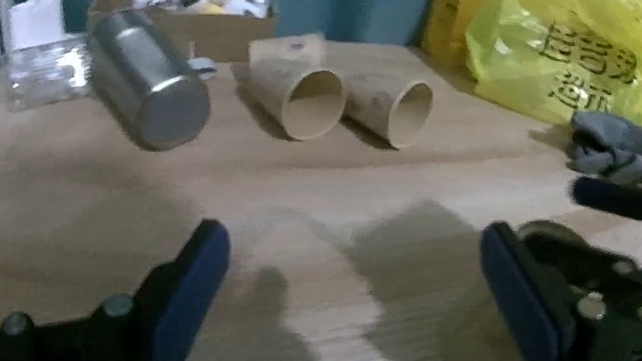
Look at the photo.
Assuming x increases rightward, does the yellow bag located at (559, 41) have a smaller x-coordinate than the image's centre pixel?
no
Wedging a spacer between the brown paper cup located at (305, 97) and the white desk lamp, should it be placed just left or right of the brown paper cup in the image?
left
If a printer prints this photo starting from its bottom edge, which of the white desk lamp or the brown paper cup gets printed first?
the brown paper cup
Which side of the white desk lamp is the inner side, facing the brown paper cup, in the image, left or right?
right
Suppose the yellow bag located at (559, 41) and a cup placed at the exact middle of the image trade positions. Which way does the yellow bag located at (559, 41) travel, right or left?
left
If the brown paper cup rested centered on top of the yellow bag located at (559, 41), would it hide the yellow bag located at (559, 41) from a camera looking straight down?
no
